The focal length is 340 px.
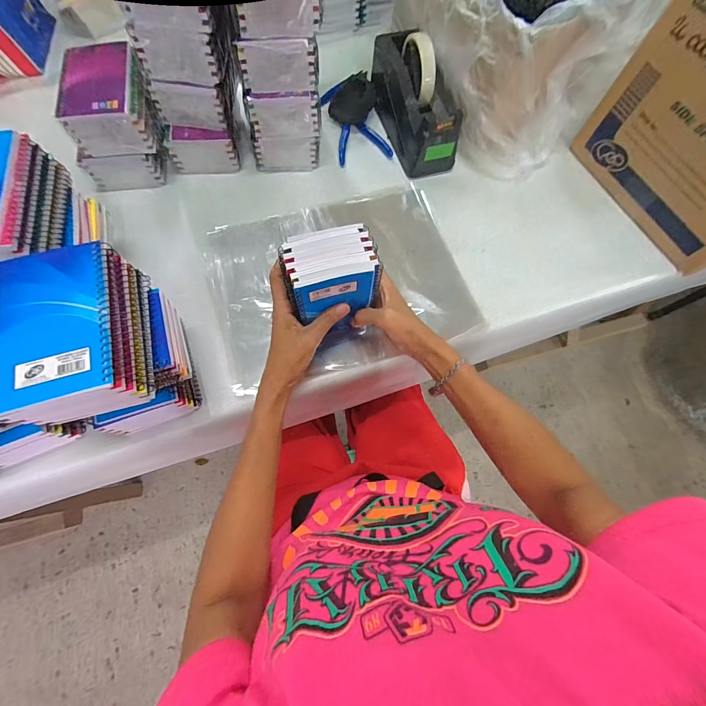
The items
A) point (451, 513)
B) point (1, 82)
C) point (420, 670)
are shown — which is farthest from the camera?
point (1, 82)

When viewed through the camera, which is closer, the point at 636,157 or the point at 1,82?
the point at 636,157

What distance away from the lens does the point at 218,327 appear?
44.6 centimetres

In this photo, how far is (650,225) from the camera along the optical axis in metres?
0.509

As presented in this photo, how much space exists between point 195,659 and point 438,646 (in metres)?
0.184

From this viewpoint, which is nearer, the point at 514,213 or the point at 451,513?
the point at 451,513

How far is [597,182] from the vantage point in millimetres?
549

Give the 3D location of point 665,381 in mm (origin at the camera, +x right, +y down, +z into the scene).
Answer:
(1135, 102, 1260)

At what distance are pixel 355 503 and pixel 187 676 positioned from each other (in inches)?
8.13

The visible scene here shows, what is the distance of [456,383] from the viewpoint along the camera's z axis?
0.401 m

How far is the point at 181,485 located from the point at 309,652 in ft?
3.514

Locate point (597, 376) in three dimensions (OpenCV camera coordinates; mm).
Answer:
(878, 84, 1246)

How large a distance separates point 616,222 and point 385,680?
0.636 metres

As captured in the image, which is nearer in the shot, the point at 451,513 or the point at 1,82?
the point at 451,513

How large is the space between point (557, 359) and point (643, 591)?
1.218 m

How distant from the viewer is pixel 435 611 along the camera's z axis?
209 millimetres

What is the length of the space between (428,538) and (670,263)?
1.794ft

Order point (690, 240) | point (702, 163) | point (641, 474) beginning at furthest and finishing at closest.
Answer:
point (641, 474) → point (690, 240) → point (702, 163)

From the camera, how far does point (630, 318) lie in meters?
1.245

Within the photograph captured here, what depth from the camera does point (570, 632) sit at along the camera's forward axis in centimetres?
18.2

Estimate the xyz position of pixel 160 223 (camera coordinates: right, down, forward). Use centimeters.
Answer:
(-27.6, -18.7, 49.0)

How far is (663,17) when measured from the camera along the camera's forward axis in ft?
1.334

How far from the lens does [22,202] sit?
12.12 inches
